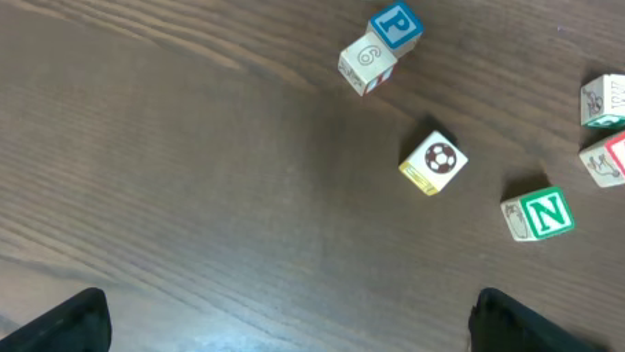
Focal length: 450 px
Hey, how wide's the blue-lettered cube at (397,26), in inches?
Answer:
Maybe 1.3 inches.
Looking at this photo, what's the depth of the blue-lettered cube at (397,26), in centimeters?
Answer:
The depth is 32.5 centimeters.
